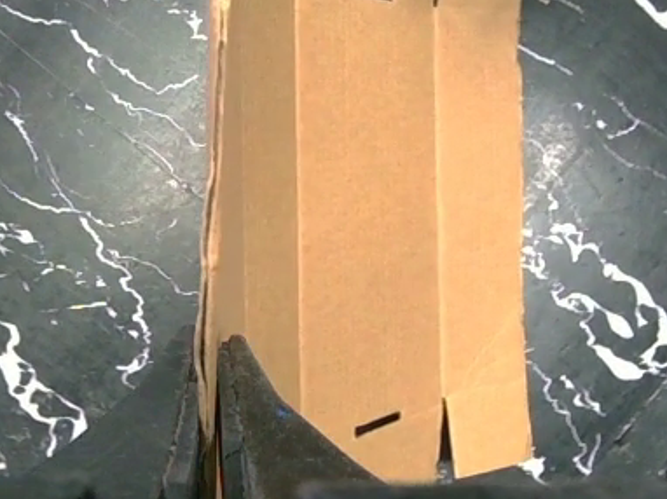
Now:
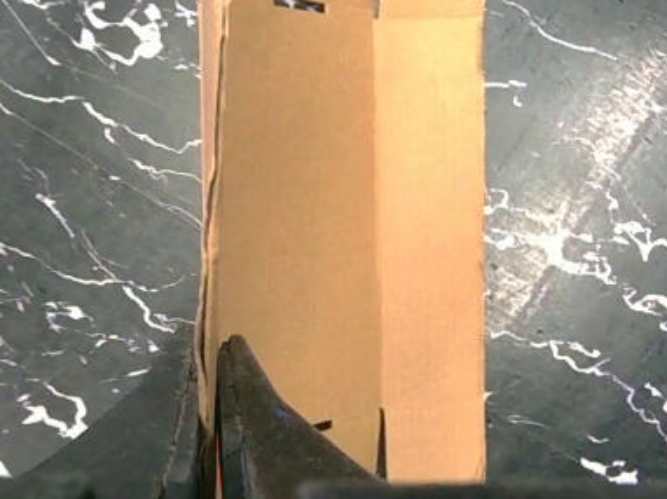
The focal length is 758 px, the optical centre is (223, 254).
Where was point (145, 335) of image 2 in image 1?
[95, 270]
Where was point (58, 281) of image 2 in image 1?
[13, 203]
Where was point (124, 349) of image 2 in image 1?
[71, 281]
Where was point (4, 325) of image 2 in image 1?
out of view
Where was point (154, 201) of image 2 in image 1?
[126, 137]
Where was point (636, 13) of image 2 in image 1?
[593, 36]
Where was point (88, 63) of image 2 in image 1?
out of view
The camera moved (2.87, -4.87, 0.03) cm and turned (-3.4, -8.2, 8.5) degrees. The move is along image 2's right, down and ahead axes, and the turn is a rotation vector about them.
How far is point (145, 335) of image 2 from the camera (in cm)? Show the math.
In image 1: (95, 270)
Lens distortion: small
Corrected for the turn = (95, 270) rotated by (3.4, 8.2, -8.5) degrees = (205, 236)
Parallax in y = 236 - 335 = -99 px
Pixels from centre = 236 - 254 = -18 px
Depth = (focal length * move down - pixels from centre * move ahead) / parallax = (758 * (-4.87) - (-18) * 0.03) / (-99) = (-3691.46 - (-0.54)) / (-99) = -3690.92 / (-99) = 37.3 cm
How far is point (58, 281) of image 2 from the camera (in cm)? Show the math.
In image 1: (13, 203)
Lens distortion: small
Corrected for the turn = (13, 203) rotated by (3.4, 8.2, -8.5) degrees = (117, 183)
Parallax in y = 183 - 281 = -98 px
Pixels from centre = 183 - 254 = -71 px
Depth = (focal length * move down - pixels from centre * move ahead) / parallax = (758 * (-4.87) - (-71) * 0.03) / (-98) = (-3691.46 - (-2.13)) / (-98) = -3689.33 / (-98) = 37.6 cm
